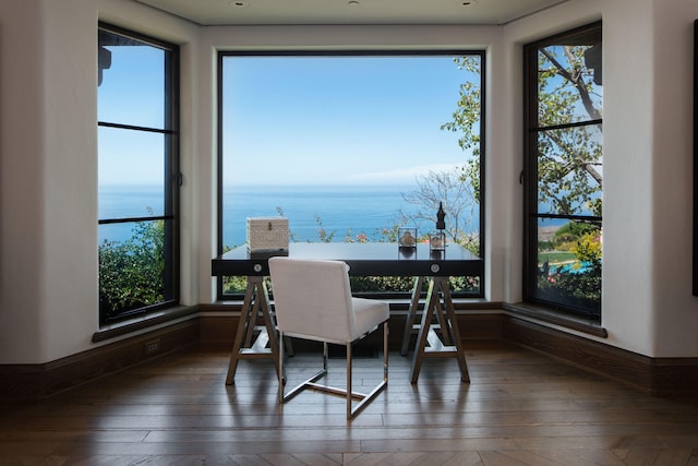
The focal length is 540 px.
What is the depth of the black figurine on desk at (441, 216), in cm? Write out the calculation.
Edges: (441, 201), (440, 231)
True span ≈ 20.3 cm
Span in pixels = √((441 - 440)² + (231 - 201)²) = 30 px
Depth = focal length · true span / span in pixels = 540 · 20.3 / 30 = 365.4 cm
